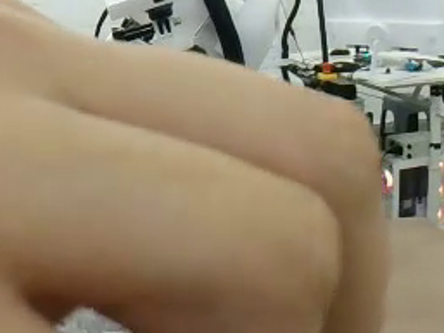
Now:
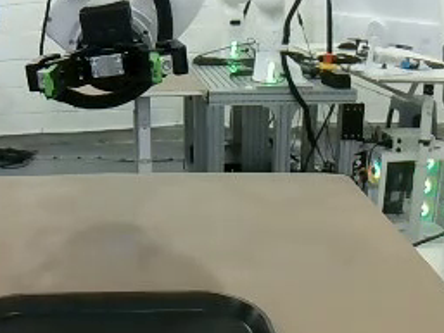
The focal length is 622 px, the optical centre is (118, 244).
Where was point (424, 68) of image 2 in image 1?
[427, 68]
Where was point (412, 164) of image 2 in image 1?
[424, 170]
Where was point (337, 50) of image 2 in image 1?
[332, 58]
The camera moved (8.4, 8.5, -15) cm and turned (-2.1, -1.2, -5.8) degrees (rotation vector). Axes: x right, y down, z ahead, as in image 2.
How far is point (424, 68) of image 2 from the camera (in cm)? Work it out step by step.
Same point in image 1: (427, 68)
Lens distortion: too large to triangulate
Depth ≈ 246.1 cm
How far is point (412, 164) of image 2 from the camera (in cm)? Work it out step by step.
Same point in image 1: (424, 170)
Lens distortion: too large to triangulate
Depth ≈ 267.3 cm
